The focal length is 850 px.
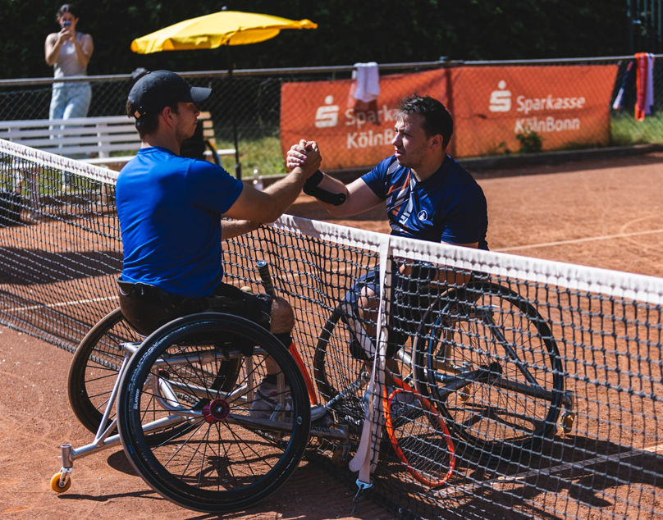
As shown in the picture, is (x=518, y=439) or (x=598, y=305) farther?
(x=598, y=305)

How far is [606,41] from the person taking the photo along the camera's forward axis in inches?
872

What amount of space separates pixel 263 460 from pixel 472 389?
3.60 feet

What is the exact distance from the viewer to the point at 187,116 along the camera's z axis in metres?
3.81

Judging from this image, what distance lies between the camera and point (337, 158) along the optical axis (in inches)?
525

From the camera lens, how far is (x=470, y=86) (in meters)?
14.0

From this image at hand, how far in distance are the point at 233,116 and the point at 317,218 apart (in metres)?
2.99

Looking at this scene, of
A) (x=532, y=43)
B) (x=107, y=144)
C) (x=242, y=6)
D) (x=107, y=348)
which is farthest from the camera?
(x=532, y=43)

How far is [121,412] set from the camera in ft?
11.0

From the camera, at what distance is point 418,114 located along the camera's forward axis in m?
4.29

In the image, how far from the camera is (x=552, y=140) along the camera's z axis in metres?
15.3

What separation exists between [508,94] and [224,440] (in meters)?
11.4

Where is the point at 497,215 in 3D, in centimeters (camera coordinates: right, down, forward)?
(204, -55, 1046)

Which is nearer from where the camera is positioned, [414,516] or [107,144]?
[414,516]

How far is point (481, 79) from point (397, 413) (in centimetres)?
1123

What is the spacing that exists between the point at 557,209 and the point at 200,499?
27.0ft

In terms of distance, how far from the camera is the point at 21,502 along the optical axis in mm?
3705

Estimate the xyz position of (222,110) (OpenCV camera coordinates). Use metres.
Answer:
(-1.65, -2.27, 12.91)

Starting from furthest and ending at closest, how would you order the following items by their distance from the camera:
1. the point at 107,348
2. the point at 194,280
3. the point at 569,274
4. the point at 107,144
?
1. the point at 107,144
2. the point at 107,348
3. the point at 194,280
4. the point at 569,274

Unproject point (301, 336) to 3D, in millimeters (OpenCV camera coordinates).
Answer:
(-192, 492, 5461)

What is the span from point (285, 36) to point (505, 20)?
585 cm

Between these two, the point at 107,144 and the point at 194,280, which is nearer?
the point at 194,280

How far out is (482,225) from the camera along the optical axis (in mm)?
4152
